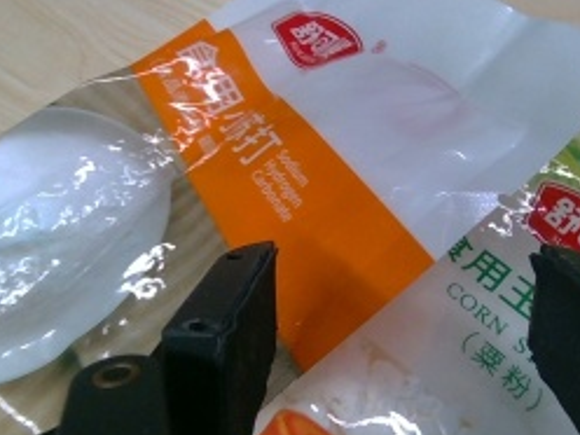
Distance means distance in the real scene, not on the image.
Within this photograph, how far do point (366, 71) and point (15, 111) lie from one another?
155 millimetres

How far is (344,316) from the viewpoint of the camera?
0.395 feet

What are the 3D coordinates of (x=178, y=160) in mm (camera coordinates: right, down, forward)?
(-34, -18, 164)

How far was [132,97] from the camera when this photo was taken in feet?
0.581

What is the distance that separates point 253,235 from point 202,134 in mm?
53

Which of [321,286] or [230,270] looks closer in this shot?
[230,270]

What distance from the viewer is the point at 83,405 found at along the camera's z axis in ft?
0.204

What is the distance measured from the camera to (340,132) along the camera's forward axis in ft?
0.451

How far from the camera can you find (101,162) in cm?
16.8

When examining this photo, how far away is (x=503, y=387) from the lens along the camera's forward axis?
110 millimetres

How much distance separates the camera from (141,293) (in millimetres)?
134

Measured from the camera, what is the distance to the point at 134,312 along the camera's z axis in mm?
131

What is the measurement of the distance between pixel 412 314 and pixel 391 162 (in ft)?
0.130

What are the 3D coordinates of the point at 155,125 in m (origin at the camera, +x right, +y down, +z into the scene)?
(-0.043, -0.030, 0.173)

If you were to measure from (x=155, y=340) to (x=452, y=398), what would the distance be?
2.80 inches

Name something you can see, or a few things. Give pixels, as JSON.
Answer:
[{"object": "clear window", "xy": [305, 181]}]

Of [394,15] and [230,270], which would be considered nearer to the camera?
[230,270]

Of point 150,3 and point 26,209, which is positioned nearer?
point 26,209
